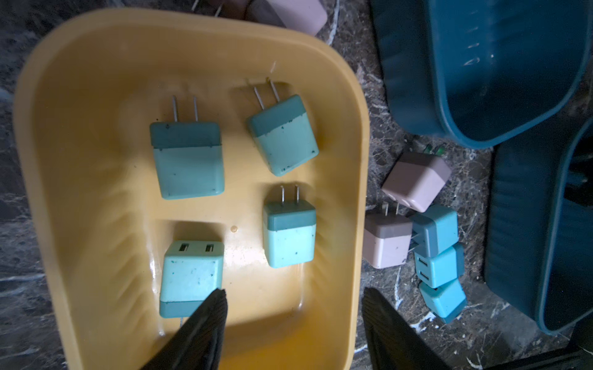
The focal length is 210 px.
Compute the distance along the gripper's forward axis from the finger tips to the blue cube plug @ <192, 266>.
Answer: 4.4 cm.
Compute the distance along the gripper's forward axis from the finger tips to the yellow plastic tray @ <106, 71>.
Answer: 6.2 cm.
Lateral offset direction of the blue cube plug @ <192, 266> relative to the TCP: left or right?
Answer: Left.
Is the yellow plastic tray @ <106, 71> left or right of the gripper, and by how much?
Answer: Left by 10.0 cm.
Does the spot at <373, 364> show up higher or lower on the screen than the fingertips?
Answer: Lower.
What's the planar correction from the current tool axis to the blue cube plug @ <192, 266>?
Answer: Left by 7.1 cm, down by 2.9 cm.
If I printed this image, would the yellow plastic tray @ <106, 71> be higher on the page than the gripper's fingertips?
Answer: Yes.
